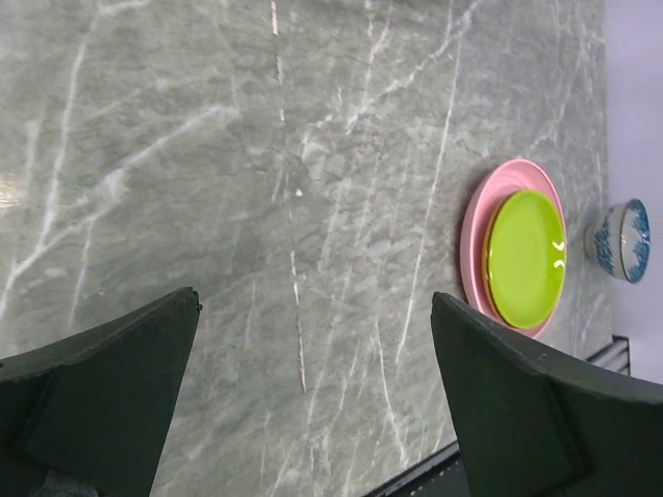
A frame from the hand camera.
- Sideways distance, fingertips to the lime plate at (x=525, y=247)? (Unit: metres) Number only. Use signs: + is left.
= -0.224
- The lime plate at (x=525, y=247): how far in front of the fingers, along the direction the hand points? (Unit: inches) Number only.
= 8.4
